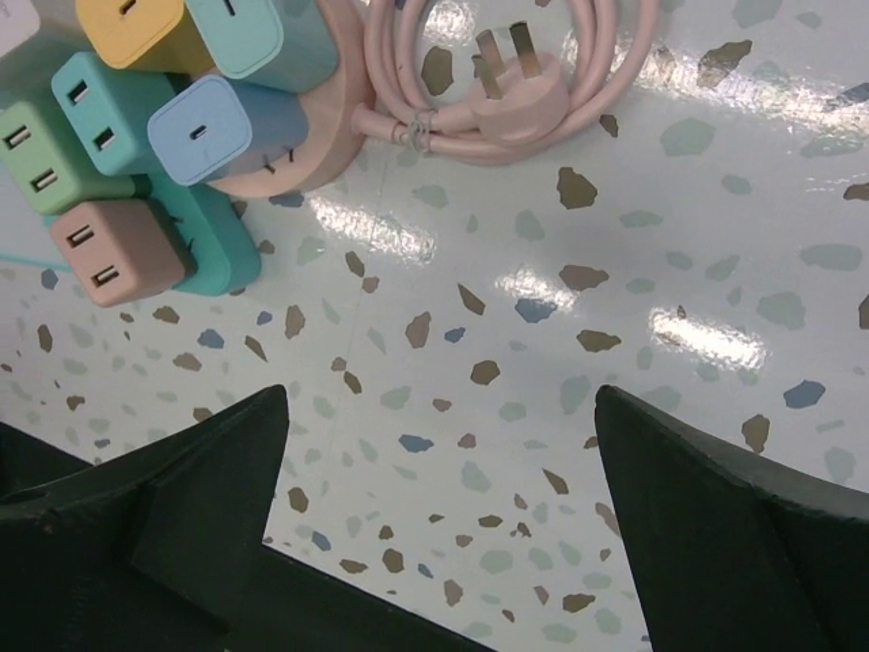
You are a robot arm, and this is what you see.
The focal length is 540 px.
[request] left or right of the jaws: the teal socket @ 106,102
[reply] left
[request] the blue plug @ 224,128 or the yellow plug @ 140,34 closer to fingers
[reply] blue plug
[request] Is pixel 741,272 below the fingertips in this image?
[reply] no
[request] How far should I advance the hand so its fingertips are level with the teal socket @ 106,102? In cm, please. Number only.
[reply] 10.5
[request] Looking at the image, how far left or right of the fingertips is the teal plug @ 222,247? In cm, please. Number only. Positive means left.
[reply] +10.5
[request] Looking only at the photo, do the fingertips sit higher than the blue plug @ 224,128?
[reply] no
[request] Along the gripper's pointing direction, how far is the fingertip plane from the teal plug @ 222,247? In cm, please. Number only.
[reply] 11.1
